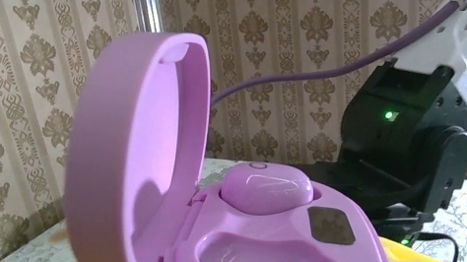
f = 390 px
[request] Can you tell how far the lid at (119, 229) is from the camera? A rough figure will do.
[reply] About 5 cm from the camera.
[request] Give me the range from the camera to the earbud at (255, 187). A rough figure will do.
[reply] That's 8 cm.
